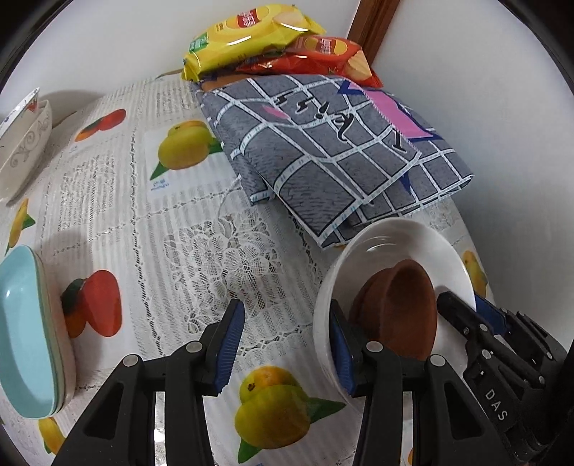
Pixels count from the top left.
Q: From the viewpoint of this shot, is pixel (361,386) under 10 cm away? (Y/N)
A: Y.
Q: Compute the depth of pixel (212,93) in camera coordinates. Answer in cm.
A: 15.8 cm.
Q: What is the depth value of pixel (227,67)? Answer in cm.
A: 21.9 cm.
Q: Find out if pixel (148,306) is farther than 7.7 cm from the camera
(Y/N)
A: Y.
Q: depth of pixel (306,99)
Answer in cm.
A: 17.6 cm.
